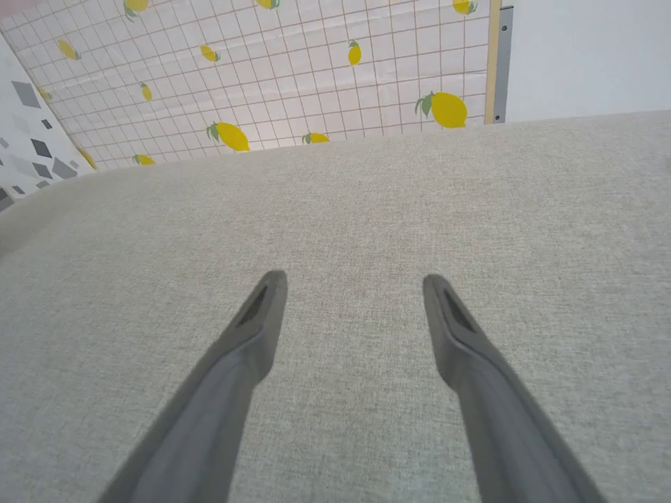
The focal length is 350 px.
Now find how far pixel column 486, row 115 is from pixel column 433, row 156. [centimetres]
61.2 centimetres.
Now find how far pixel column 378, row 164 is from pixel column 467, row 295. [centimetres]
17.4 centimetres.
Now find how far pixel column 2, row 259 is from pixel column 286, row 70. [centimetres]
70.5 centimetres.
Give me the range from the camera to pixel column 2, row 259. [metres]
0.324 metres.
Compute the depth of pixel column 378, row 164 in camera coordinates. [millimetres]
315 millimetres.
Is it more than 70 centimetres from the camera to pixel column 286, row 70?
Yes.
